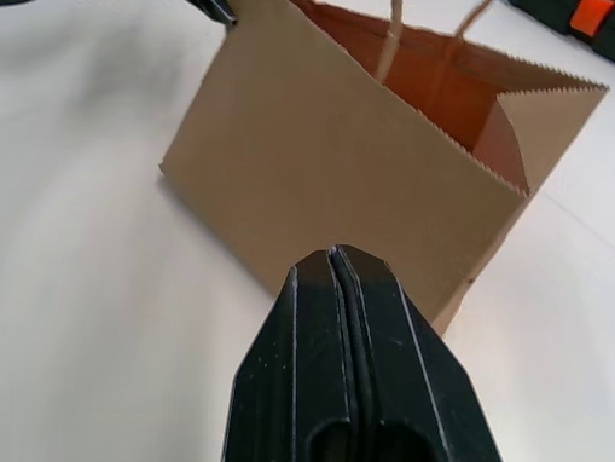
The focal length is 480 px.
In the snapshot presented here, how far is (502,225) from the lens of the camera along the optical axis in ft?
0.586

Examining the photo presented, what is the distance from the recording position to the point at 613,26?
1.756 ft

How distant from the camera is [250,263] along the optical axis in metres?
0.273

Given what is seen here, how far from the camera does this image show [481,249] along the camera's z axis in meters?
0.184

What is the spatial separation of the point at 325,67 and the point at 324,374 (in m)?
0.180

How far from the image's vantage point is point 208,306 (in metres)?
0.276

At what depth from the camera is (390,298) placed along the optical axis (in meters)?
0.071

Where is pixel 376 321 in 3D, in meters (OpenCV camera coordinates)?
(0.009, 0.012, 0.067)

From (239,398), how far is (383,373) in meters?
0.018

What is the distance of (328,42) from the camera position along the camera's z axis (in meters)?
0.212

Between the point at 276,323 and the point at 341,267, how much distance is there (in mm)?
16

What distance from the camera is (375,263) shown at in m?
0.081

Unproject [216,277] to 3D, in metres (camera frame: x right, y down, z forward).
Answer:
(-0.055, 0.028, 0.289)

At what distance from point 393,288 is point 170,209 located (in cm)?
26.7

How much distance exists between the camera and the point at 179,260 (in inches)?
11.55

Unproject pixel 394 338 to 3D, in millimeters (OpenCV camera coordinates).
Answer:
(12, 14, 65)
